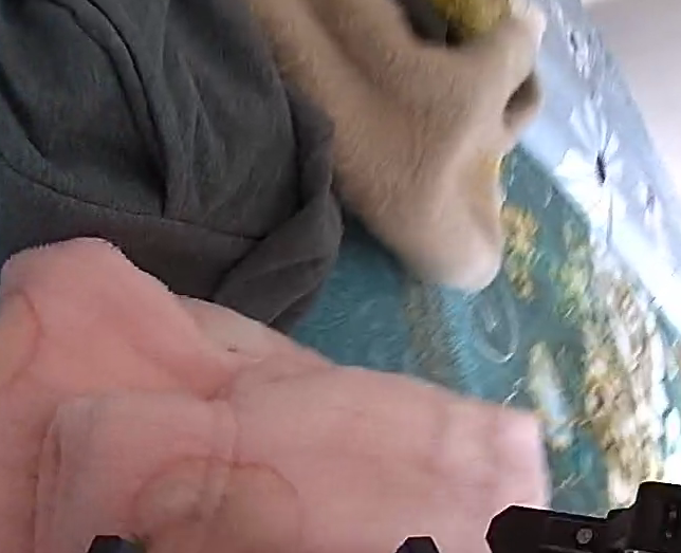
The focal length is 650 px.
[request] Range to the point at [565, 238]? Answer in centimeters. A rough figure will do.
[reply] Somewhere near 60 centimeters.
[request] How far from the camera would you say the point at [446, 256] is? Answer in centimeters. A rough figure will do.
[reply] It's roughly 33 centimeters from the lens.
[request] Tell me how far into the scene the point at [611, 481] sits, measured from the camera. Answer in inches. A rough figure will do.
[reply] It's about 20 inches away.
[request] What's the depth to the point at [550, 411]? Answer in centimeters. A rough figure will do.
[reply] It's about 44 centimeters away.
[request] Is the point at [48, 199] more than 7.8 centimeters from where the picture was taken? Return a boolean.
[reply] True
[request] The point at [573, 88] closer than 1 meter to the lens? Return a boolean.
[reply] True
